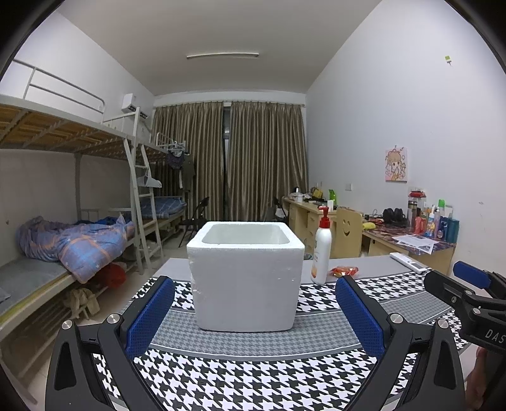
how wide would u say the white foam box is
166 mm

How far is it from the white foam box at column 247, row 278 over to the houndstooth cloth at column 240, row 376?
148 mm

